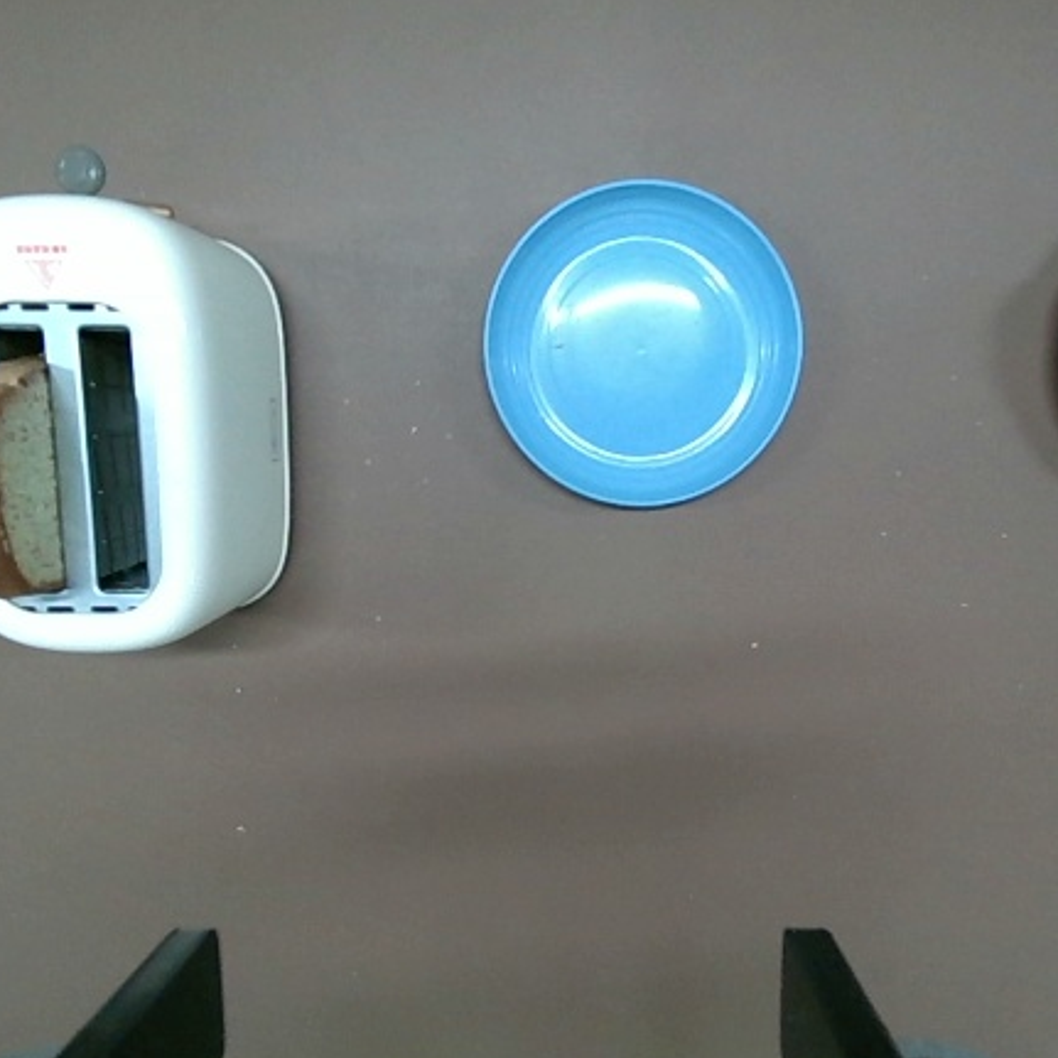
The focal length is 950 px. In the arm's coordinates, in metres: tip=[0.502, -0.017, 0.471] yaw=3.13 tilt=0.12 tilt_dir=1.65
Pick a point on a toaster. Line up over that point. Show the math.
Toaster: pixel (150, 320)
Going straight down, the gripper lands at: (542, 531)
Offset right in the picture ~ -0.182 m
Offset up in the picture ~ 0.130 m
Picture right, in the arm's axes = (cos(yaw), sin(yaw)) = (cos(3.13), sin(3.13)) = (-1.000, 0.012)
Picture up, in the arm's axes = (-sin(yaw), cos(yaw)) = (-0.012, -1.000)
Move = offset right * picture right + offset up * picture up = -0.182 * (-1.000, 0.012) + 0.130 * (-0.012, -1.000) = (0.180, -0.132) m
Goal = tip + move = (0.502, -0.017) + (0.180, -0.132) = (0.682, -0.149) m
Distance to move = sqrt(0.180**2 + (-0.132)**2) = 0.223 m
Lined up before the move (within 0.02 m)? 0.223 >= 0.02, so no
